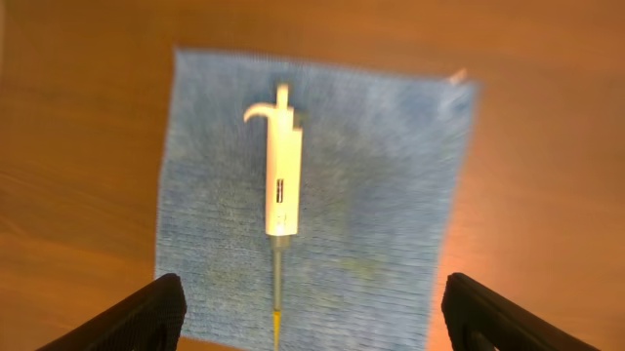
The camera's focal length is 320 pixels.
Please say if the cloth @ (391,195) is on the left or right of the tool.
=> Right, no doubt.
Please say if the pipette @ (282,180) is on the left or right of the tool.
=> Left, no doubt.
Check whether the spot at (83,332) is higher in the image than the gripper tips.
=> No.
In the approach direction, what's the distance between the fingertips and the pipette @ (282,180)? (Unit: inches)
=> 7.1 inches or so.
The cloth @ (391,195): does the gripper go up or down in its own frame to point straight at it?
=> To aim directly at the cloth @ (391,195), the end effector must shift, in its own frame, down.
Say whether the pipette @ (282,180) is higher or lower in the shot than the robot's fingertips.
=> The pipette @ (282,180) is higher in the shot.
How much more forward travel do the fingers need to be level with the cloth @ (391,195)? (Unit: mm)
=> 195 millimeters in the pointing direction.
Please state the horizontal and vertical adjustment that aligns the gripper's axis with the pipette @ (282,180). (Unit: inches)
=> Move the gripper 1.3 inches to the left and 2.2 inches down.
